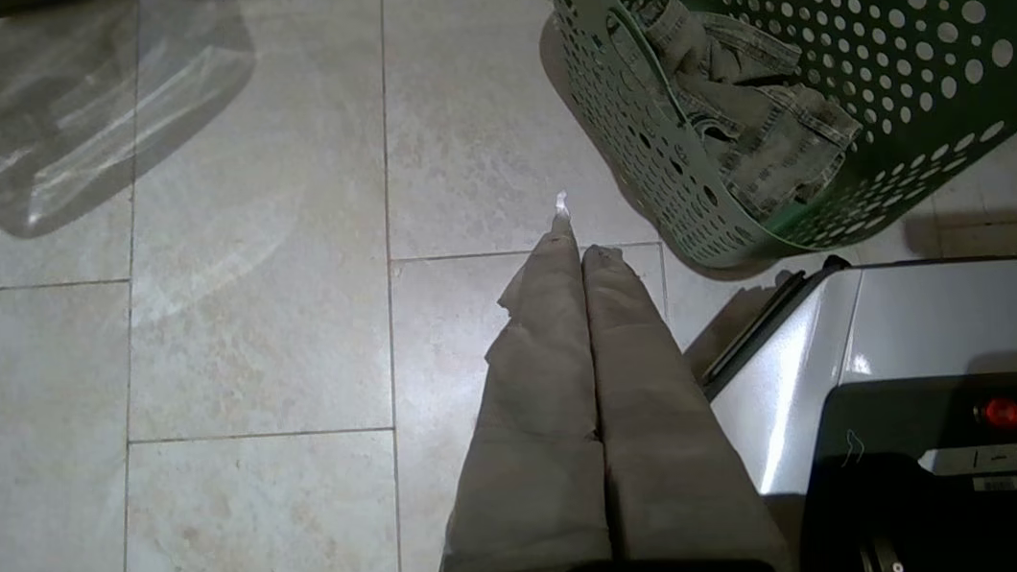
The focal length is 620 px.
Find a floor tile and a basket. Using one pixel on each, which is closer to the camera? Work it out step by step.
Floor tile: pixel (264, 534), depth ≈ 72.8 cm
Basket: pixel (908, 15), depth ≈ 53.7 cm
Depths: 53.7 < 72.8
Closer to the camera: basket
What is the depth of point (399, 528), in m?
0.721
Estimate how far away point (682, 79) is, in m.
0.711
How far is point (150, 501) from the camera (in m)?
0.741
